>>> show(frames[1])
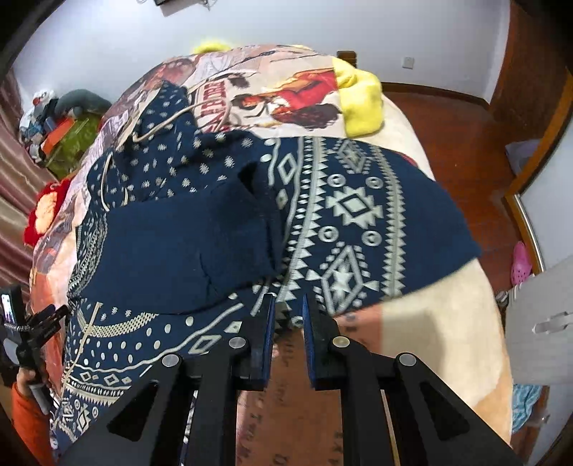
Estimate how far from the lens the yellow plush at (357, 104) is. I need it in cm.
27.7 centimetres
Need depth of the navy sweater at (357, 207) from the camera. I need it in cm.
15.3 centimetres
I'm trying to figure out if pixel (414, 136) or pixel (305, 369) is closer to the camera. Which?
pixel (305, 369)
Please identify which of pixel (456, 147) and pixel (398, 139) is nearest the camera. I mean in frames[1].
pixel (398, 139)
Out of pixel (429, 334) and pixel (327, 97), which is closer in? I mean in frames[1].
pixel (429, 334)
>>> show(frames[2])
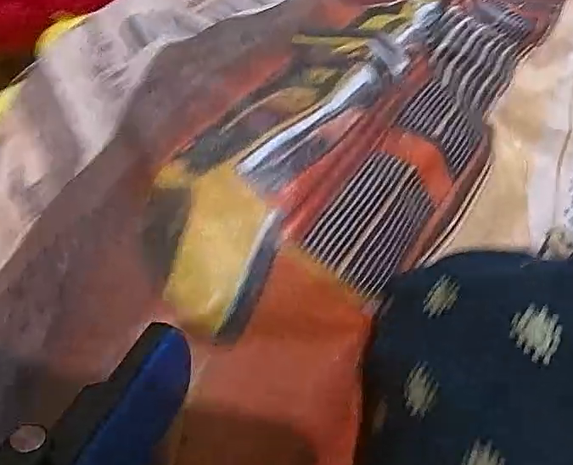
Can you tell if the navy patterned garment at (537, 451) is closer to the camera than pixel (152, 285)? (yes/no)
yes
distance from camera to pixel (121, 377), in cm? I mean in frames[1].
12.5 centimetres
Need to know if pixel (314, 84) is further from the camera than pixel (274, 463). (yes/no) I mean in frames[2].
yes
